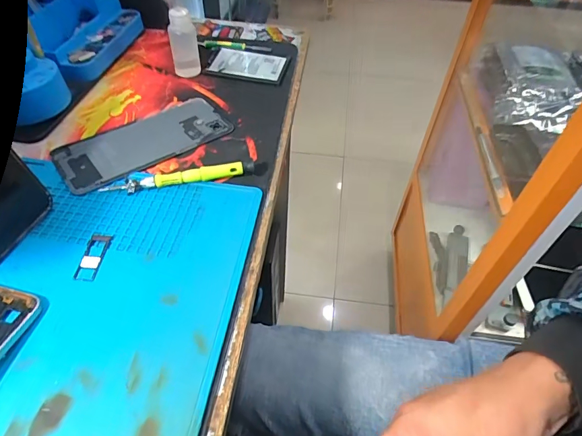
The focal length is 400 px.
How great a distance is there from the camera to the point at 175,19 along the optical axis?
0.414m

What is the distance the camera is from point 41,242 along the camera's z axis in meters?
0.301

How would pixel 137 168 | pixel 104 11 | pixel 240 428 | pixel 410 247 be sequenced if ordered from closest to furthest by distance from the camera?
pixel 137 168 < pixel 240 428 < pixel 104 11 < pixel 410 247

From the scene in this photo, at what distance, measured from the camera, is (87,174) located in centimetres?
35.0

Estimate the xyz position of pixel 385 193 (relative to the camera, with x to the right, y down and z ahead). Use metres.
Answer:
(0.398, -0.103, 1.663)

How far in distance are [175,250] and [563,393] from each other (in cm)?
27.8

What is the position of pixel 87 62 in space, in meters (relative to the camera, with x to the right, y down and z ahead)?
(-0.223, -0.170, 0.433)

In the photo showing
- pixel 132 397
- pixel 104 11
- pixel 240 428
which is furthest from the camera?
pixel 104 11

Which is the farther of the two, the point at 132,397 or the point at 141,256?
the point at 141,256

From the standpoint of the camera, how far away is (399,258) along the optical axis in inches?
42.07

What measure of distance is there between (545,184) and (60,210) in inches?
17.91

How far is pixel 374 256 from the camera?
111.9 centimetres

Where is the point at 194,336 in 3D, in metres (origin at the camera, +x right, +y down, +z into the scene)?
(-0.063, 0.078, 0.258)

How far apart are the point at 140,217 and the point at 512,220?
0.405 meters

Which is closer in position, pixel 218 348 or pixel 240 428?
pixel 218 348

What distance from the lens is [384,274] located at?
110.4 centimetres

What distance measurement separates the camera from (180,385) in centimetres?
23.7

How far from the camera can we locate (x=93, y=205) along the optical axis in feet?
1.080

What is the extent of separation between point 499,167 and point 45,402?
21.89 inches

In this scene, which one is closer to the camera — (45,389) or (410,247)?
(45,389)

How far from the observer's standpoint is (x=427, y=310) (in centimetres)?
81.7

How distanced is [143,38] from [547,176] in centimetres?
50.1

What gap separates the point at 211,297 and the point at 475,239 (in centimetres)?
68.8
